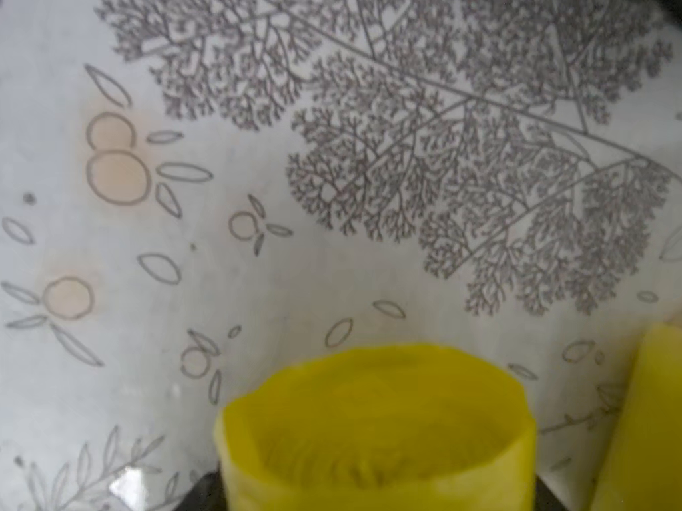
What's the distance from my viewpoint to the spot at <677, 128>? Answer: Approximately 10.1 centimeters
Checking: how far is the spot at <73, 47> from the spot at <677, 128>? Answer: Approximately 12.9 centimeters
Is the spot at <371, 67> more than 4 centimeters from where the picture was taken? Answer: Yes
